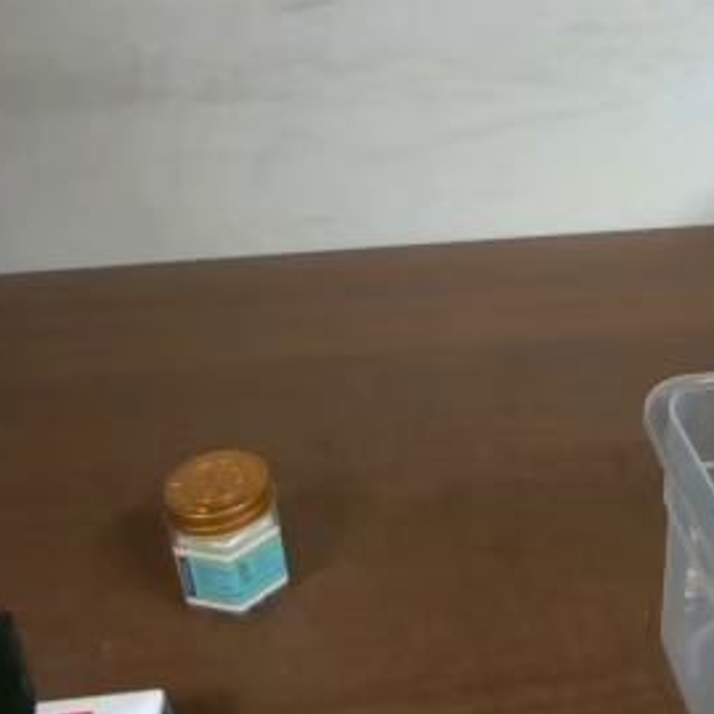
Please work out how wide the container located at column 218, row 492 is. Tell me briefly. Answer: Just about 37 millimetres.
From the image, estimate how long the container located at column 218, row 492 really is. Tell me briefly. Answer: Looks like 60 millimetres.
